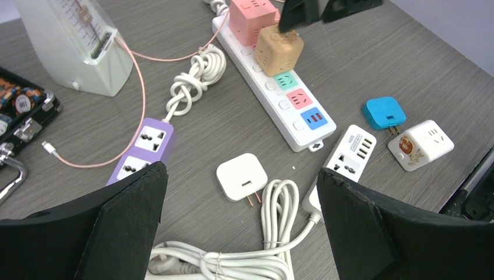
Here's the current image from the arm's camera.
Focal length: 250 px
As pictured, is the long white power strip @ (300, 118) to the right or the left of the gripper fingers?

right

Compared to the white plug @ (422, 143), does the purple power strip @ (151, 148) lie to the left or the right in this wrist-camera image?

left

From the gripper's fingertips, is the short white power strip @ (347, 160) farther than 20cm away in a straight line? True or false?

True

